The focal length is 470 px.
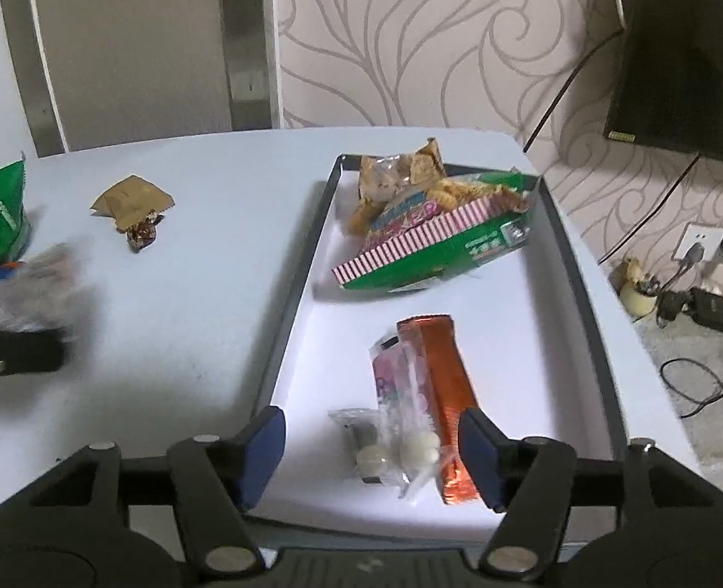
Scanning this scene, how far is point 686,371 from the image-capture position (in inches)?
28.55

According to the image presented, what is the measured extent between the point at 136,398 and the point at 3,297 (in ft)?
0.358

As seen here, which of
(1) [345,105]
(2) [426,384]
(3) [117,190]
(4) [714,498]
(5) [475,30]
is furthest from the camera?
(1) [345,105]

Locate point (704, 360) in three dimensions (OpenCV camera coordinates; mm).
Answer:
(655, 122, 739)

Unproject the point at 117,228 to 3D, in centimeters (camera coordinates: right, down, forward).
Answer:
(-20.7, -5.7, 36.9)

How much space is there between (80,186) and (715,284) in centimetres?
114.9

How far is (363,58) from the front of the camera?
0.586 m

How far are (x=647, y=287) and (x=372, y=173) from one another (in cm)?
70.9

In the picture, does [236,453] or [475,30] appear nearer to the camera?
[236,453]

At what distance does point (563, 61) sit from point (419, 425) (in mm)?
579

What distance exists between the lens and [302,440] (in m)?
0.235

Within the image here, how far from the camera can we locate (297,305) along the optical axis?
0.268 metres

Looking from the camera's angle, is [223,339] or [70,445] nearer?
[70,445]

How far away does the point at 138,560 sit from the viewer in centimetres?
5.1

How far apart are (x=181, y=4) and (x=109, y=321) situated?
1.368 feet

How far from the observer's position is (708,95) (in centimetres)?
50.2

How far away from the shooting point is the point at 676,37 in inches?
17.87

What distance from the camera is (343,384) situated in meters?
0.262

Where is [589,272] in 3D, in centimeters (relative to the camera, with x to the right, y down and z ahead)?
(17.9, -1.8, 34.8)

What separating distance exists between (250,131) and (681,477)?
0.538 meters

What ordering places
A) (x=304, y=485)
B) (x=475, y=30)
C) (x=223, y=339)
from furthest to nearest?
(x=475, y=30), (x=223, y=339), (x=304, y=485)

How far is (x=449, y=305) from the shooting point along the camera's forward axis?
12.17 inches
